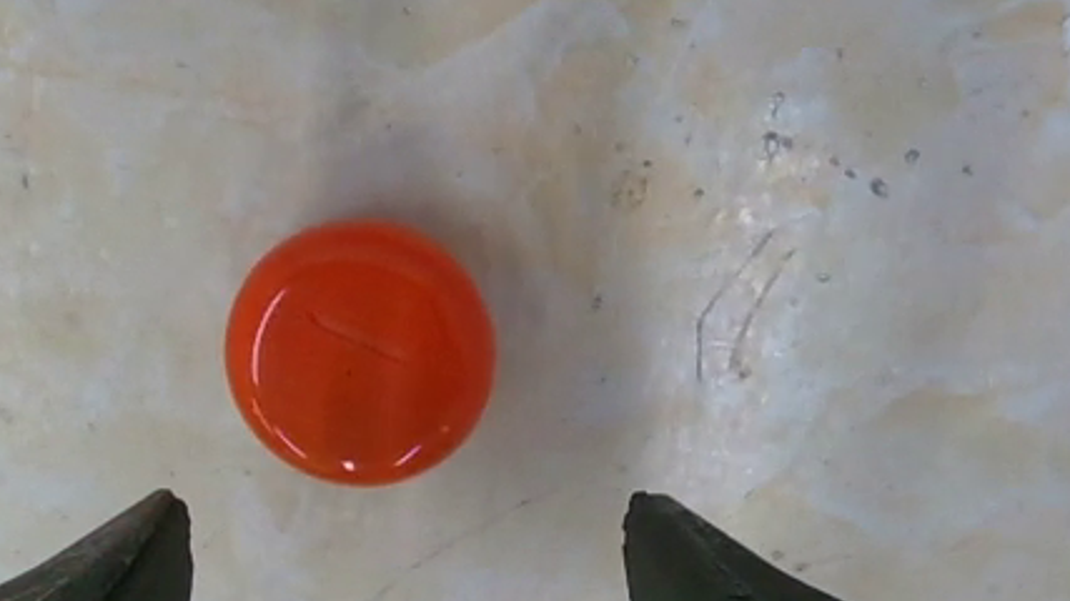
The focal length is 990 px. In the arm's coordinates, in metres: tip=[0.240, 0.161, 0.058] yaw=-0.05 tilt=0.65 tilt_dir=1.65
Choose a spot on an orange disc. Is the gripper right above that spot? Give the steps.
Orange disc: pixel (359, 349)
Going straight down, the gripper lands at: (434, 449)
Gap right in the picture ≈ -0.014 m
Gap up in the picture ≈ 0.018 m
Picture right, in the arm's axes = (cos(yaw), sin(yaw)) = (cos(-0.05), sin(-0.05)) = (0.999, -0.050)
Picture up, in the arm's axes = (-sin(yaw), cos(yaw)) = (0.050, 0.999)
Move = gap right × picture right + gap up × picture up = -0.014 × (0.999, -0.050) + 0.018 × (0.050, 0.999) = (-0.013, 0.019) m
New position = tip + move = (0.240, 0.161) + (-0.013, 0.019) = (0.227, 0.180) m
Length of the move = √((-0.013)² + 0.019²) = 0.023 m
Lined up (within 0.02 m)? 0.023 ≥ 0.02, so no
